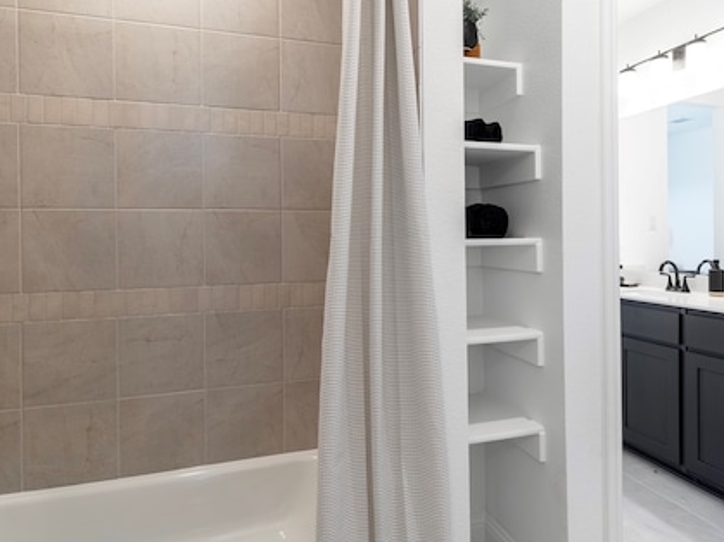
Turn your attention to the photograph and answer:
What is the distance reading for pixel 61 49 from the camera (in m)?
1.80

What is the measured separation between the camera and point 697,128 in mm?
2985

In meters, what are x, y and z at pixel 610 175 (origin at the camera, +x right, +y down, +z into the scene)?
(0.73, -0.28, 1.57)

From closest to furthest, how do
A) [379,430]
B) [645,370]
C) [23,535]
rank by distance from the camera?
[379,430]
[23,535]
[645,370]

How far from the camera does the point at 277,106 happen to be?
6.78 ft

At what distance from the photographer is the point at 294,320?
2154 millimetres

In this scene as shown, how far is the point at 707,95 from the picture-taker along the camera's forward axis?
9.58 feet

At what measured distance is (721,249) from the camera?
2952mm

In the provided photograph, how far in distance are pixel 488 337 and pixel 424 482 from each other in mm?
438

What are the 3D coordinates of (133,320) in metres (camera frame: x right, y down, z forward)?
(-0.79, 0.17, 1.96)

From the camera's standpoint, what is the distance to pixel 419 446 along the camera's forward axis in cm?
140

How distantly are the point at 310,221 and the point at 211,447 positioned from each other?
0.91 metres

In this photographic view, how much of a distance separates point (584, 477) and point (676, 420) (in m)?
1.29

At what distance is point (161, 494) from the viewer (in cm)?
197

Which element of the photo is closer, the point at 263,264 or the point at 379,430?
the point at 379,430

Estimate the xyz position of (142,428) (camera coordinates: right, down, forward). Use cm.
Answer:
(-77, 55, 200)

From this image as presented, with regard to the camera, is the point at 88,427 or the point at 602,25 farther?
the point at 88,427

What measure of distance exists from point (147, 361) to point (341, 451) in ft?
3.04

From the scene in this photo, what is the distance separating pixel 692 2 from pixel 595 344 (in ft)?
8.26

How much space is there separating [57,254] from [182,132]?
584 mm

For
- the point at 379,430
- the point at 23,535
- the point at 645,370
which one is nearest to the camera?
the point at 379,430

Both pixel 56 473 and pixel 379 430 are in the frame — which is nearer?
pixel 379 430

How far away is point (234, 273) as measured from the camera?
2062 mm
